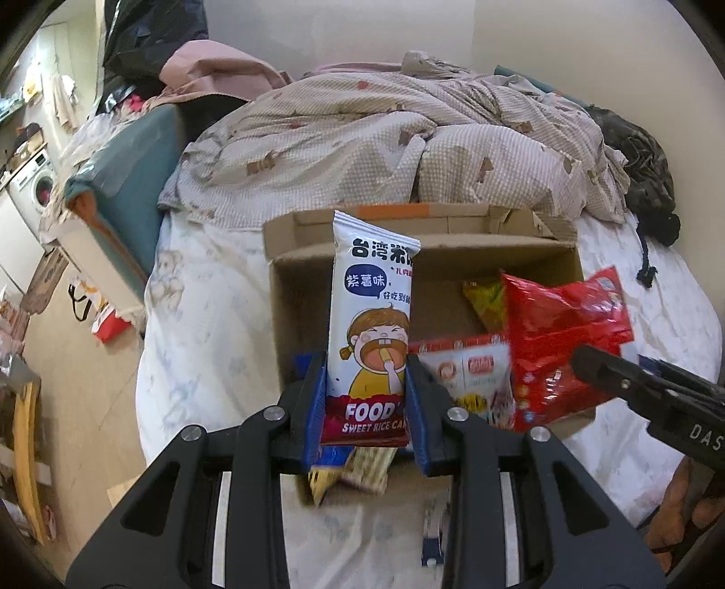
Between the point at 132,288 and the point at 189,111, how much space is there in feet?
1.71

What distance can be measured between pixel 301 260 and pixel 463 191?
0.33 metres

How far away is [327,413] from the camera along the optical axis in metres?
0.10

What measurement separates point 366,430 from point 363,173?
0.42 meters

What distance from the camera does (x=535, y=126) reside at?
0.45 meters

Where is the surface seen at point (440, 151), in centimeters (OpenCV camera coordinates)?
(12.4, -22.7, 40.2)

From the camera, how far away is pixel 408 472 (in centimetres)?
23.3

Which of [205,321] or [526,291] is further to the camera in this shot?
[205,321]

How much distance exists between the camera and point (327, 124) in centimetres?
49.0

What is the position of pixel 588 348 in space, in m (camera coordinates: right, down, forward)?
(0.120, 0.031, 0.111)

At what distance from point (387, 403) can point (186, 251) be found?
446 millimetres

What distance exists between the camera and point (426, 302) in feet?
0.95

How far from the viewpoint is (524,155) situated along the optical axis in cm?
36.7

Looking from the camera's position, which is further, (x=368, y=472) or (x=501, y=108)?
(x=501, y=108)

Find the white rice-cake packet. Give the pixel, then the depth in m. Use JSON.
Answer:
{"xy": [372, 331], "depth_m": 0.107}

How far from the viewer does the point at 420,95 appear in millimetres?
461

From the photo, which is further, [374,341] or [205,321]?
[205,321]

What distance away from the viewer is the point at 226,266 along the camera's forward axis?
0.39 meters
